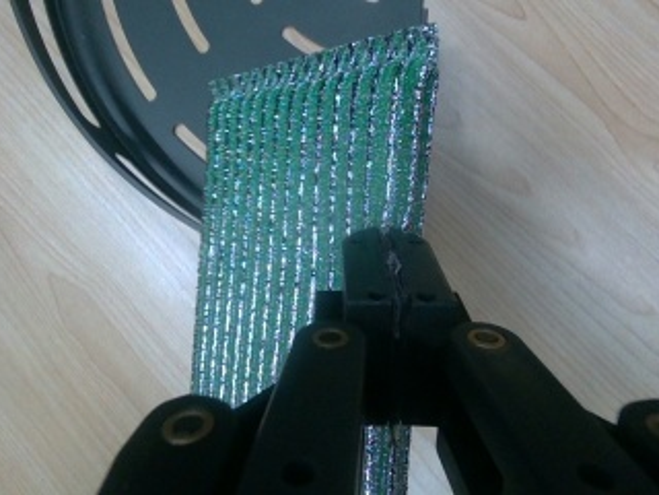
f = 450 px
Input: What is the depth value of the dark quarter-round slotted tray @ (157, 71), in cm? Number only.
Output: 25
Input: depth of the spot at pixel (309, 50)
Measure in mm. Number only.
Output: 241
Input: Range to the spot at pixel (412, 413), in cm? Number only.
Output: 8
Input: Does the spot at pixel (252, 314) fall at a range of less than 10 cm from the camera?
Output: no
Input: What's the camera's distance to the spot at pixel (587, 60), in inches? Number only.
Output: 9
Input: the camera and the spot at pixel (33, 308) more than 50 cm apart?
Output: no
